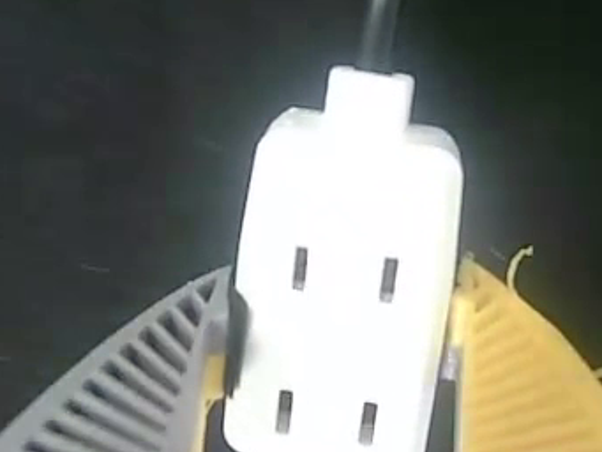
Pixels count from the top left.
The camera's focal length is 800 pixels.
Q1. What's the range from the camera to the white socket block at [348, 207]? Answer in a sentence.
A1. From the viewpoint of this photo, the white socket block at [348, 207] is 11.9 cm away.

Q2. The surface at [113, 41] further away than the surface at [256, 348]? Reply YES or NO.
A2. YES

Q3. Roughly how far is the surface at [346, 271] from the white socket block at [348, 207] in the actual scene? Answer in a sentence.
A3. A string stretched from the surface at [346, 271] to the white socket block at [348, 207] would measure 1.0 cm.

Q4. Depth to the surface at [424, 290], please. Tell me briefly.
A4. The surface at [424, 290] sits 12.0 cm from the camera.

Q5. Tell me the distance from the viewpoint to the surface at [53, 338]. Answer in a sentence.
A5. Along the camera's viewing axis, the surface at [53, 338] is 18.9 cm out.

